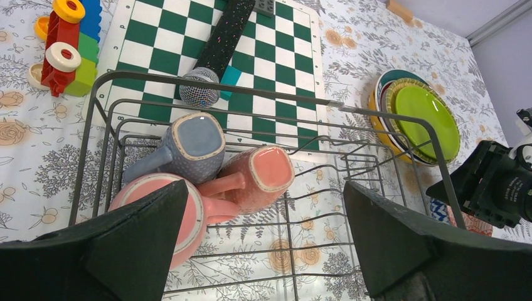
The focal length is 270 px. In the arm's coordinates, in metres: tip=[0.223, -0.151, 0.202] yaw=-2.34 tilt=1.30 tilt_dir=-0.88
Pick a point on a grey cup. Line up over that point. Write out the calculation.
Grey cup: at (191, 147)
Spot straight below the gripper: (221, 214)
Error right in the image ≈ -0.032 m
Error up in the image ≈ 0.051 m
Image right, in the arm's axes = (cos(yaw), sin(yaw)) = (cos(-2.34), sin(-2.34)) = (-0.696, -0.718)
Image up, in the arm's axes = (-sin(yaw), cos(yaw)) = (0.718, -0.696)
Move = error right × image right + error up × image up = -0.032 × (-0.696, -0.718) + 0.051 × (0.718, -0.696) = (0.059, -0.013) m
Goal = tip + move = (0.223, -0.151) + (0.059, -0.013) = (0.282, -0.164) m
Distance to move = √(0.059² + (-0.013)²) = 0.060 m
Already lined up (within 0.02 m)? 0.060 ≥ 0.02, so no
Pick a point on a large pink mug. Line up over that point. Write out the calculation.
Large pink mug: at (191, 230)
Spot straight below the gripper: (221, 214)
Error right in the image ≈ -0.028 m
Error up in the image ≈ -0.017 m
Image right, in the arm's axes = (cos(yaw), sin(yaw)) = (cos(-2.34), sin(-2.34)) = (-0.696, -0.718)
Image up, in the arm's axes = (-sin(yaw), cos(yaw)) = (0.718, -0.696)
Move = error right × image right + error up × image up = -0.028 × (-0.696, -0.718) + (-0.017) × (0.718, -0.696) = (0.007, 0.032) m
Goal = tip + move = (0.223, -0.151) + (0.007, 0.032) = (0.230, -0.119) m
Distance to move = √(0.007² + 0.032²) = 0.033 m
Already lined up (within 0.02 m)? 0.033 ≥ 0.02, so no
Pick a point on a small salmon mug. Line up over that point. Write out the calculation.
Small salmon mug: at (263, 175)
Spot straight below the gripper: (221, 214)
Error right in the image ≈ 0.032 m
Error up in the image ≈ 0.036 m
Image right, in the arm's axes = (cos(yaw), sin(yaw)) = (cos(-2.34), sin(-2.34)) = (-0.696, -0.718)
Image up, in the arm's axes = (-sin(yaw), cos(yaw)) = (0.718, -0.696)
Move = error right × image right + error up × image up = 0.032 × (-0.696, -0.718) + 0.036 × (0.718, -0.696) = (0.004, -0.048) m
Goal = tip + move = (0.223, -0.151) + (0.004, -0.048) = (0.227, -0.199) m
Distance to move = √(0.004² + (-0.048)²) = 0.048 m
Already lined up (within 0.02 m)? 0.048 ≥ 0.02, so no
